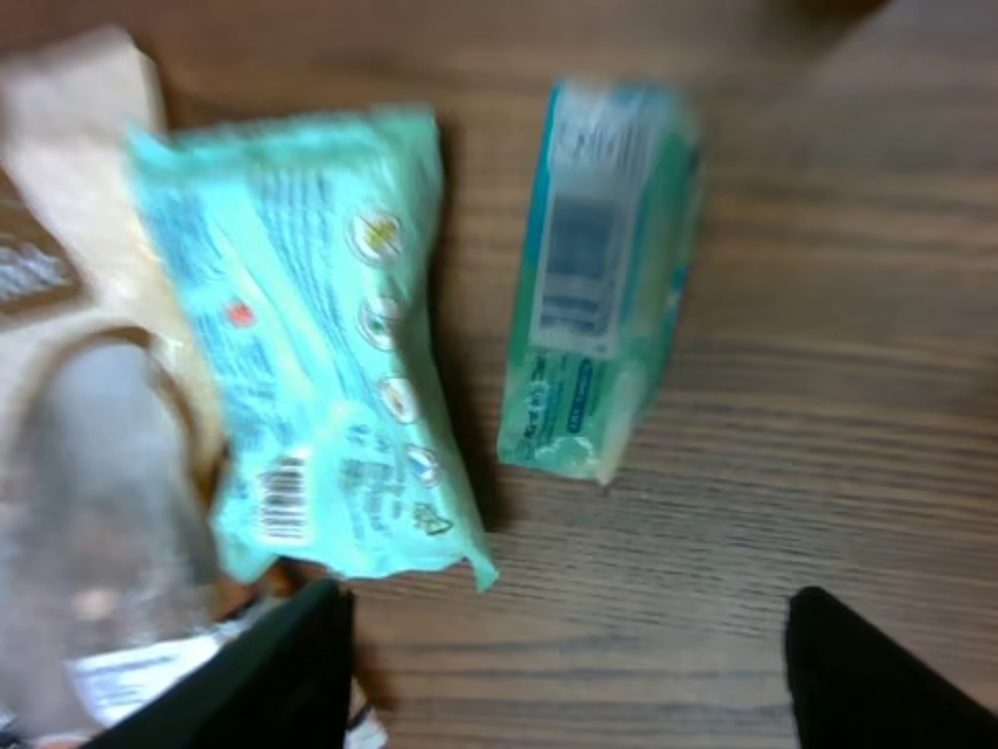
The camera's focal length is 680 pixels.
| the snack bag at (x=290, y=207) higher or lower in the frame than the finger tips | Higher |
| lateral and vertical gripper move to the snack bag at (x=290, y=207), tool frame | Left by 67 mm, then up by 42 mm |
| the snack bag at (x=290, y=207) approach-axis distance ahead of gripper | 80 mm |
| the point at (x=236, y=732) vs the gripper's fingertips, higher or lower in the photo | Lower |
